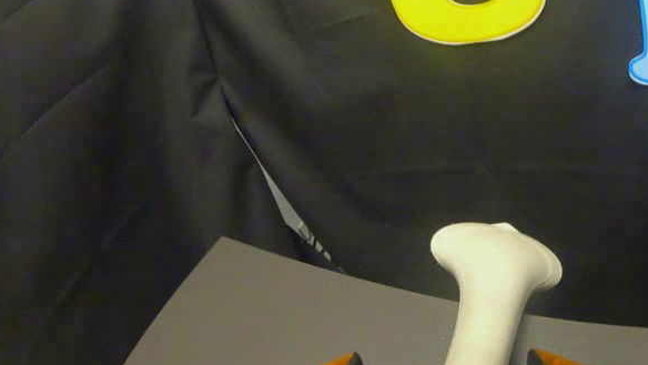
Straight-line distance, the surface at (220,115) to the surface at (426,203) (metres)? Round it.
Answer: 0.55m
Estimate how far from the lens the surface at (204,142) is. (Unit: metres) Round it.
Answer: 0.87m
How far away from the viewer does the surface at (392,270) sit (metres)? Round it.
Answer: 0.94m
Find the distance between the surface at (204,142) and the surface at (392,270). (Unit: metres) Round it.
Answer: 0.62m
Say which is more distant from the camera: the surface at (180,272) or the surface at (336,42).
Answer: the surface at (180,272)
